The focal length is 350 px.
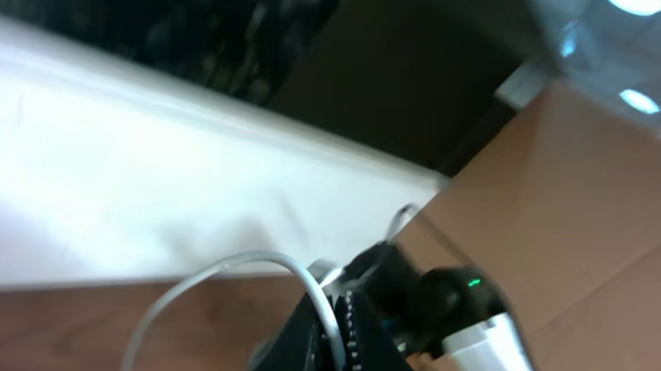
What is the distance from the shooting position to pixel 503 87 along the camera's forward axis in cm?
88.5

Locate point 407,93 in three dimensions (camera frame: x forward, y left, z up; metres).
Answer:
(0.738, -0.163, 0.195)

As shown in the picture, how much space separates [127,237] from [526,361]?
1.870 feet

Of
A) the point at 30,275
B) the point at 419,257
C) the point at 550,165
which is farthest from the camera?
the point at 419,257

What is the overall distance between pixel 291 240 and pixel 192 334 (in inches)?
11.09

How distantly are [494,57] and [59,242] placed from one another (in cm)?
90.4

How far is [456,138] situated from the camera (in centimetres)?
94.7

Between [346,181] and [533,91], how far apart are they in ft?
1.830

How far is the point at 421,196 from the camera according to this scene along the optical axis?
0.984 m

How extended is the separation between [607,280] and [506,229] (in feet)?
0.737

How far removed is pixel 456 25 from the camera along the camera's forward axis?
26.61 inches

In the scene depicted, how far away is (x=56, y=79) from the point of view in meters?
0.365

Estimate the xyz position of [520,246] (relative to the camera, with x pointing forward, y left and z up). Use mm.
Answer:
(849, -466, -151)

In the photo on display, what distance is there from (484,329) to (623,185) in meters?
0.649

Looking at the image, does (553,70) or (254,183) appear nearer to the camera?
(254,183)

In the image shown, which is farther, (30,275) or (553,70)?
(553,70)

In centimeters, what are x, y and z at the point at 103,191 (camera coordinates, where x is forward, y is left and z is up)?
(48.3, 31.4, -0.9)

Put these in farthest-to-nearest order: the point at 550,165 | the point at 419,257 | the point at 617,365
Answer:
the point at 419,257 > the point at 550,165 > the point at 617,365

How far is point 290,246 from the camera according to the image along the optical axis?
828 millimetres

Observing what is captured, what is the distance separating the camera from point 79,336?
52.0 centimetres

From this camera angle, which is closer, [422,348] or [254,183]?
[422,348]

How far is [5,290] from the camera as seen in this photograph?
50.8 cm

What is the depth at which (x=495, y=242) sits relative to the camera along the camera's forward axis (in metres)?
0.888
